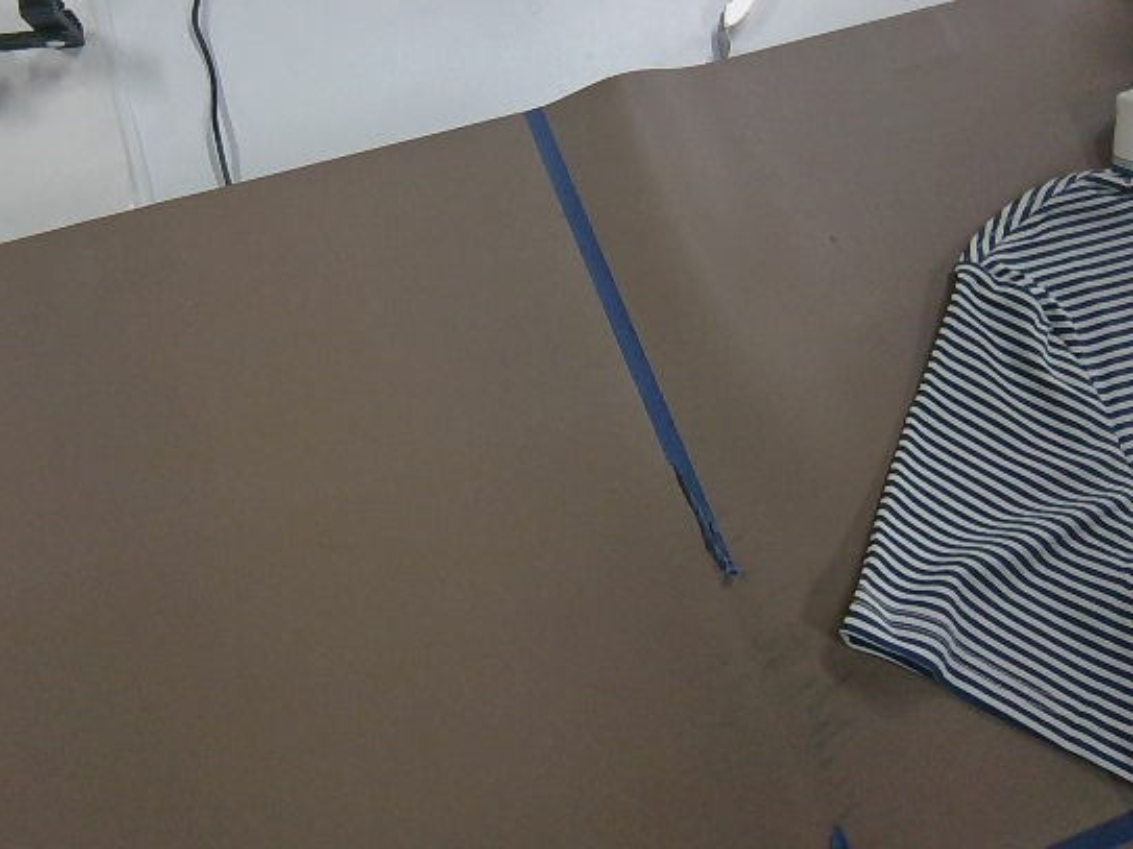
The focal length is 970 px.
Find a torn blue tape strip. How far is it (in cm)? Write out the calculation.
Position in the image: (654, 399)
Edge pixels: (531, 111), (728, 574)
Size in pixels = sqrt((728 - 531)**2 + (574 - 111)**2) = 503 px
True size ~ 24.9 cm
Distance from the camera = focal length * true size / size in pixels = 970 * 24.9 / 503 = 48.0 cm
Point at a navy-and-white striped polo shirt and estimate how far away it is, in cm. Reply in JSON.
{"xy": [996, 578], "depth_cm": 43.0}
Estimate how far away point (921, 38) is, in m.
0.536
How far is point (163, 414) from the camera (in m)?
0.441
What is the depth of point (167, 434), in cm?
43.8
